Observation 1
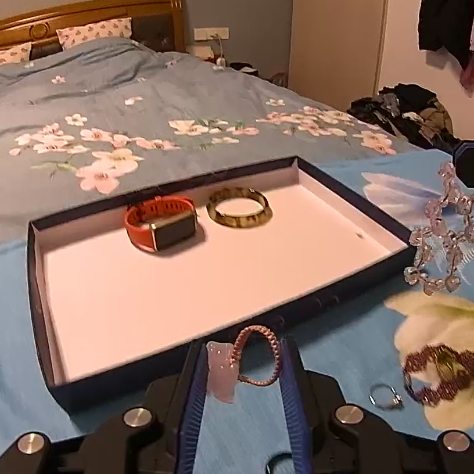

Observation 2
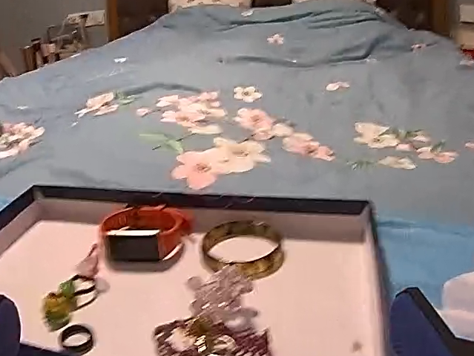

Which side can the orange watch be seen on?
left
